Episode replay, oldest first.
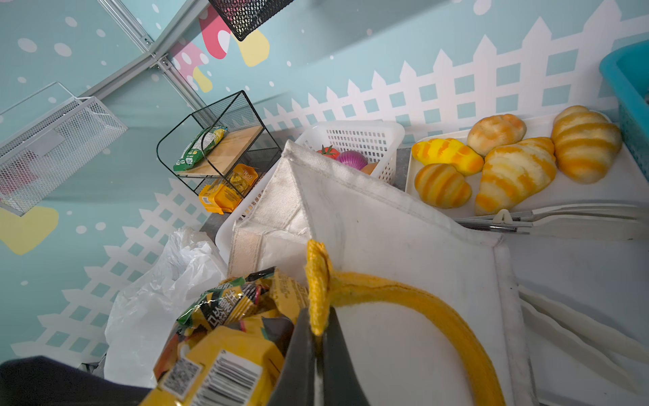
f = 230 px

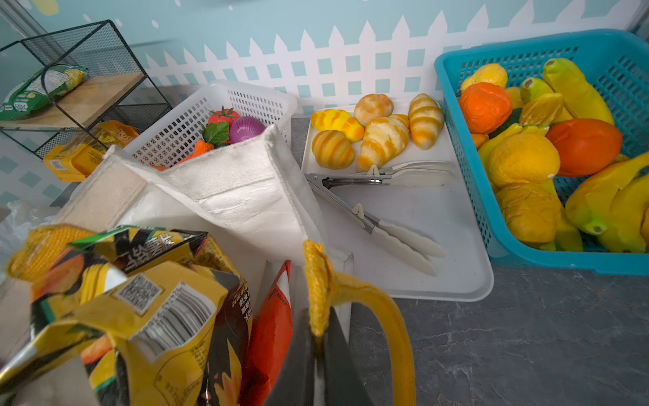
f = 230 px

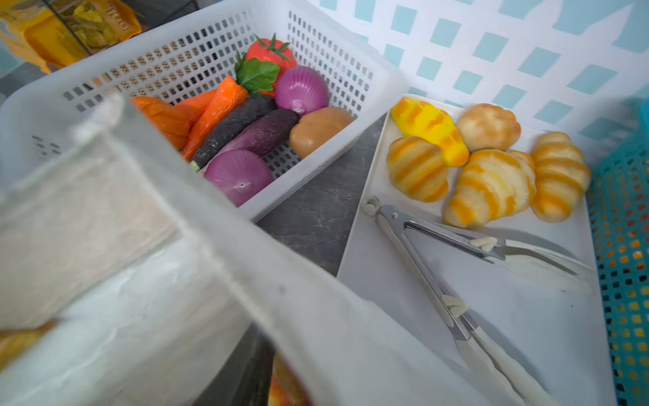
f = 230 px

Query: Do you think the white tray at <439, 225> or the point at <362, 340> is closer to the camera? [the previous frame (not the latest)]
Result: The point at <362, 340>
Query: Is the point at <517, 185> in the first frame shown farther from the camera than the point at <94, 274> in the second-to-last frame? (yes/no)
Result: Yes
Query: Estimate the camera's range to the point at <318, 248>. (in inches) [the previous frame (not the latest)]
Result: 3.7 inches
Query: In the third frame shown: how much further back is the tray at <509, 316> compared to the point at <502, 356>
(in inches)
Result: 1.6 inches
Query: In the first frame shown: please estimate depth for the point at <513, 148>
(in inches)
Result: 12.7 inches
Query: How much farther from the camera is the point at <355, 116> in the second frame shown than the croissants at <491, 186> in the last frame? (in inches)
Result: 7.9 inches
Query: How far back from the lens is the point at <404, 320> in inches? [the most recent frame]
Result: 9.4 inches
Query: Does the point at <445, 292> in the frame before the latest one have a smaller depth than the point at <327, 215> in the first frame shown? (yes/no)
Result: No
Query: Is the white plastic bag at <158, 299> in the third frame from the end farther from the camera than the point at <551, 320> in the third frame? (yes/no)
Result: Yes
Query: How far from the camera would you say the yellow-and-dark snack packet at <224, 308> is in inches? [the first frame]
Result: 7.4 inches
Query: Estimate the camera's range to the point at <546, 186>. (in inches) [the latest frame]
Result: 11.1 inches
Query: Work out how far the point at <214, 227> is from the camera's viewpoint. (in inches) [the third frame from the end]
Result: 27.9 inches
